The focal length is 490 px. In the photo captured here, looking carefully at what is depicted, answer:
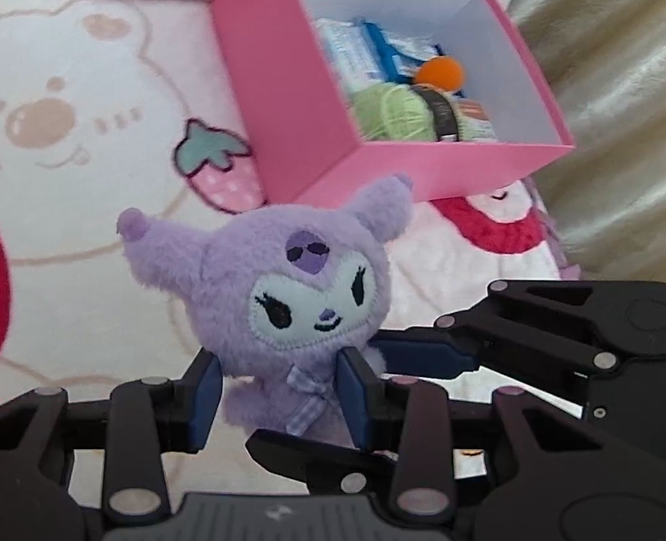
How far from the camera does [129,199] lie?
291 mm

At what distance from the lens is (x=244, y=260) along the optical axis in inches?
5.71

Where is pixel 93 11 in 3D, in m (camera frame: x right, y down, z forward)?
(-0.180, -0.199, 0.306)

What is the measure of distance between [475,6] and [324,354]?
1.556ft

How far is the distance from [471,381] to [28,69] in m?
0.419

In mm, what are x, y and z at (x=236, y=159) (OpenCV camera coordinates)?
(-69, -80, 343)

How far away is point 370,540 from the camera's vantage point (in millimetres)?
54

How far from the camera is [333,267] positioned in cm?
15.7

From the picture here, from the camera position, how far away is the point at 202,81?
34.6 cm

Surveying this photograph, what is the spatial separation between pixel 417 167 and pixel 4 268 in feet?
0.889

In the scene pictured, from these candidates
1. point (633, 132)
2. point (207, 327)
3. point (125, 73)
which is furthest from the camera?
point (633, 132)

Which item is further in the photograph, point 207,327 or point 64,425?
point 207,327

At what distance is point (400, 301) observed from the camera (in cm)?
38.2

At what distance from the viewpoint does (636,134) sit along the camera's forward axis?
0.652 m

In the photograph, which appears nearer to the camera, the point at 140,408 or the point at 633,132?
the point at 140,408

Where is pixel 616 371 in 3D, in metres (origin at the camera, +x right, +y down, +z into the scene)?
(0.087, 0.031, 0.130)

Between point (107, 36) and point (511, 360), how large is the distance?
34.2 cm

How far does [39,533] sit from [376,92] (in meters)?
0.359

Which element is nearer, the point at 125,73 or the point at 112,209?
the point at 112,209

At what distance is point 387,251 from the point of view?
0.392 m

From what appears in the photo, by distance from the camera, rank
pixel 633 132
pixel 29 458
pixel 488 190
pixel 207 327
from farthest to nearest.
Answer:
1. pixel 633 132
2. pixel 488 190
3. pixel 207 327
4. pixel 29 458

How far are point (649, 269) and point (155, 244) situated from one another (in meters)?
0.808

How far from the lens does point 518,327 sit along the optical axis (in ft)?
0.523
